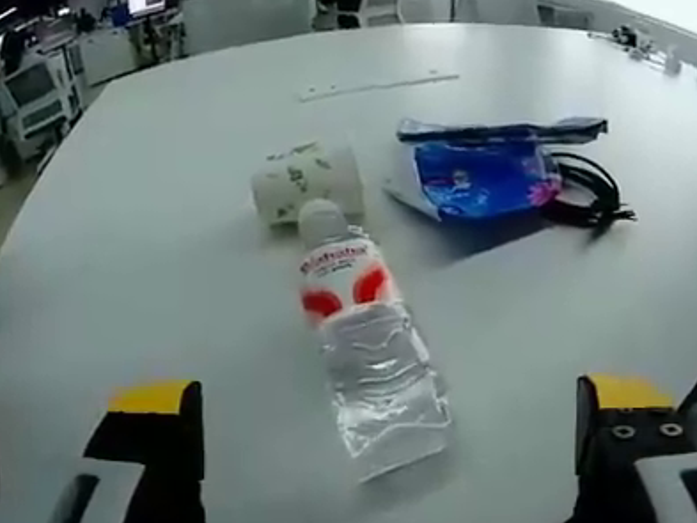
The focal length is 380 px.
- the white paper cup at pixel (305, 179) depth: 10.6 inches
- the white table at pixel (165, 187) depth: 14.6 inches
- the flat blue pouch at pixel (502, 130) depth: 11.7 inches
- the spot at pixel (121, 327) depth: 9.3 inches
